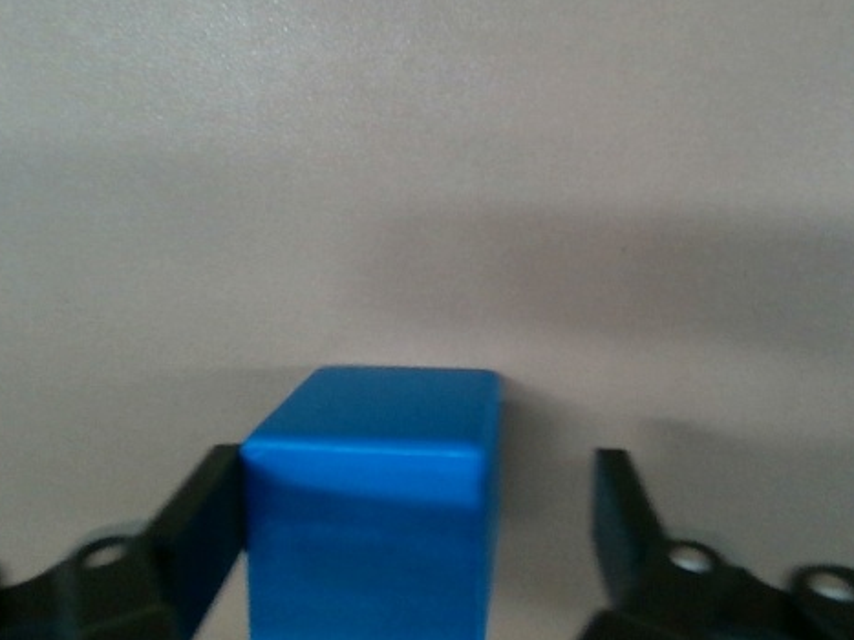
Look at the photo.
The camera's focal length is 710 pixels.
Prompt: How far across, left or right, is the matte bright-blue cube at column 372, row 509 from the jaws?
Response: 0.9 centimeters to the left

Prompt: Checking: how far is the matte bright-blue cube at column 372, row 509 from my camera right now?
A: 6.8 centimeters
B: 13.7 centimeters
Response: B

